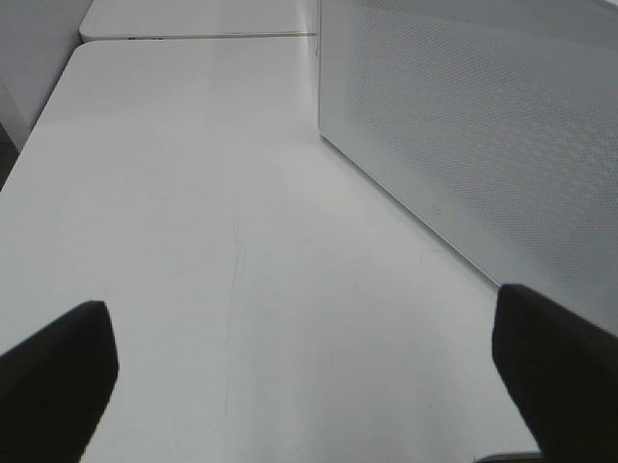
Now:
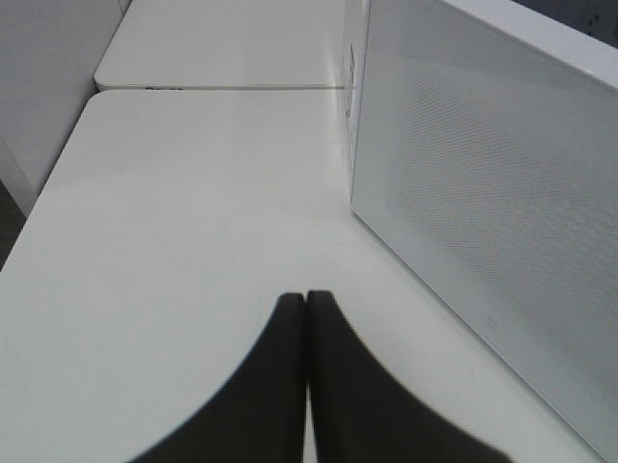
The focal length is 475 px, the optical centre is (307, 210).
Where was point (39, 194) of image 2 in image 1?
[31, 130]
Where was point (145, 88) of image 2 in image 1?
[127, 38]
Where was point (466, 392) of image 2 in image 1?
[416, 272]
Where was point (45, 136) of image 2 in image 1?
[36, 78]
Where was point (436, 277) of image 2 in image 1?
[392, 182]
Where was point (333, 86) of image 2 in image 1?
[305, 33]
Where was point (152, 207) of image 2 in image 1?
[137, 139]
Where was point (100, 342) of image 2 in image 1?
[94, 247]
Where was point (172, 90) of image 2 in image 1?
[153, 40]
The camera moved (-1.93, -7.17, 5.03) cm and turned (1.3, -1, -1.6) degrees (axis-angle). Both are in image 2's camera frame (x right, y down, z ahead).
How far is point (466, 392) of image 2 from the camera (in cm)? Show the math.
In image 1: (416, 272)
Lens distortion: small
With the camera's turn undone = (416, 272) rotated by (-1.3, 1, 1.6) degrees = (423, 286)
Parallax in y = 286 − 392 = -106 px
Pixels from centre = 286 − 210 = 76 px
Depth = (focal length × move down − pixels from centre × move ahead) ÷ parallax = (475 × (-7.17) − 76 × 5.03) ÷ (-106) = (-3405.75 − 382.28) ÷ (-106) = -3788.03 ÷ (-106) = 35.7 cm
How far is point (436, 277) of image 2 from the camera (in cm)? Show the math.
In image 1: (392, 182)
Lens distortion: small
With the camera's turn undone = (392, 182) rotated by (-1.3, 1, 1.6) degrees = (401, 195)
Parallax in y = 195 − 277 = -82 px
Pixels from centre = 195 − 210 = -15 px
Depth = (focal length × move down − pixels from centre × move ahead) ÷ parallax = (475 × (-7.17) − (-15) × 5.03) ÷ (-82) = (-3405.75 − (-75.45)) ÷ (-82) = -3330.3 ÷ (-82) = 40.6 cm
